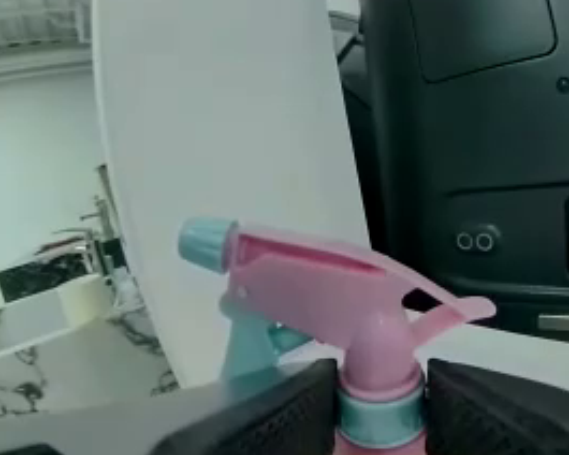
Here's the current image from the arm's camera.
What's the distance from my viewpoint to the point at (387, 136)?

40.0 centimetres.

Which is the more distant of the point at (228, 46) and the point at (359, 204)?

The point at (359, 204).

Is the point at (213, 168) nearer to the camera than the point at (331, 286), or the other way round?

The point at (331, 286).

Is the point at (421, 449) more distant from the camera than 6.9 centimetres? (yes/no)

Yes.

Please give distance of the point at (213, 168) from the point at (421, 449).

26.5 centimetres.

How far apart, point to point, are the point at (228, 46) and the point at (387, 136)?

22.6 centimetres.

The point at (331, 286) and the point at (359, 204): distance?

28.6 centimetres.

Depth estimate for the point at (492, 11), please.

23.9 centimetres.

